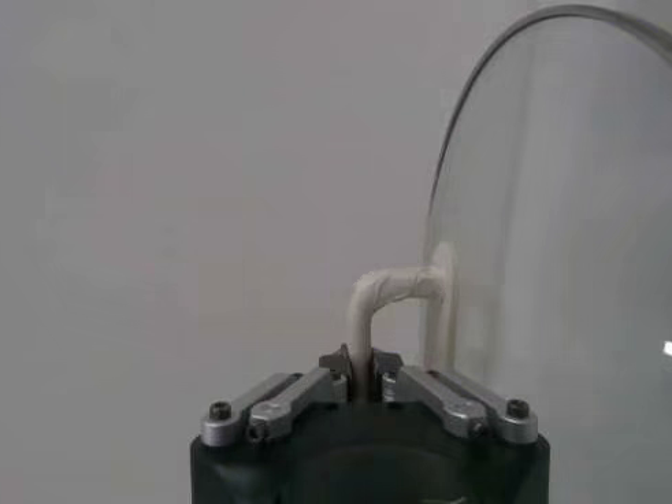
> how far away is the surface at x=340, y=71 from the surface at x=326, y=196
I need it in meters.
0.141
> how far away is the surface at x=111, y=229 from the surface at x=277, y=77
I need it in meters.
0.262
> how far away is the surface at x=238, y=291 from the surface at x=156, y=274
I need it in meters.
0.100
